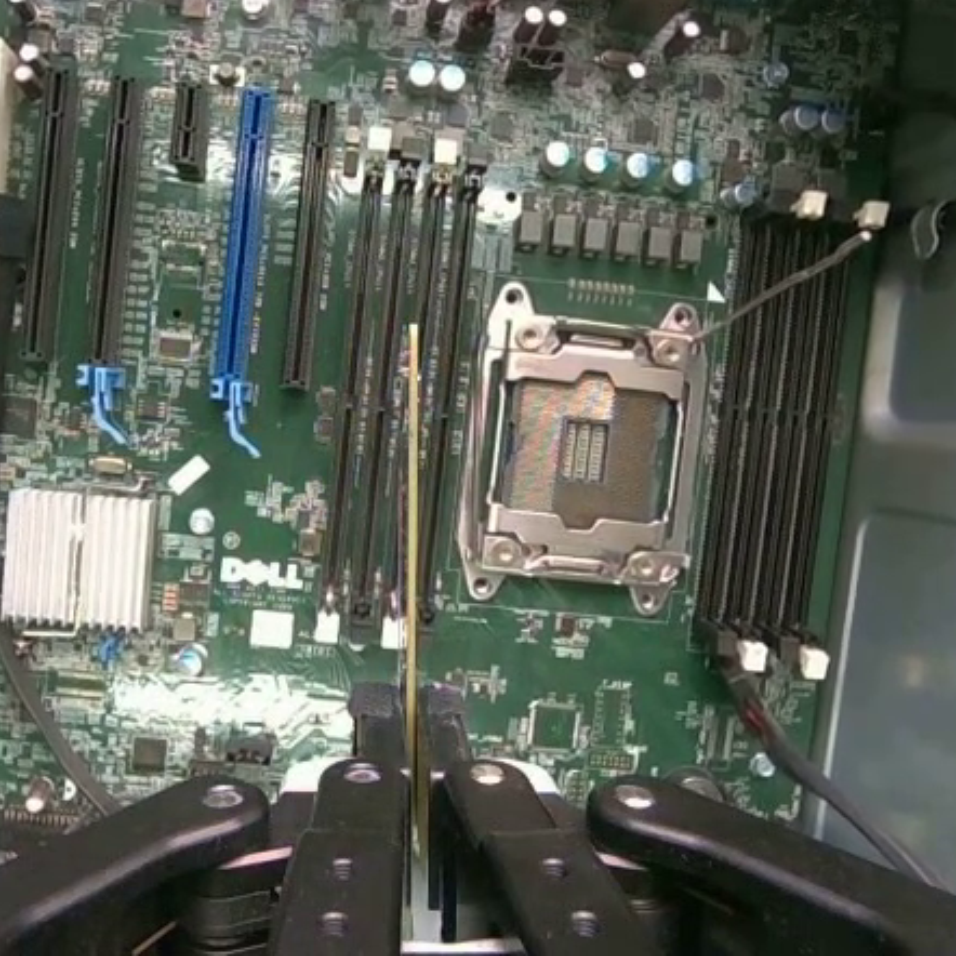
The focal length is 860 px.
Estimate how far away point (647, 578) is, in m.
0.278
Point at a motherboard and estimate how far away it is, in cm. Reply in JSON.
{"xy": [195, 665], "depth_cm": 27.8}
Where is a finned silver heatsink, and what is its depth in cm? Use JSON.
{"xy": [78, 559], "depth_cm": 26.9}
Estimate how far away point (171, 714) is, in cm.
27.8
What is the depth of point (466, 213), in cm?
27.3
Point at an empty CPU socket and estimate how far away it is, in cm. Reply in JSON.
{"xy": [582, 448], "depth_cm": 27.8}
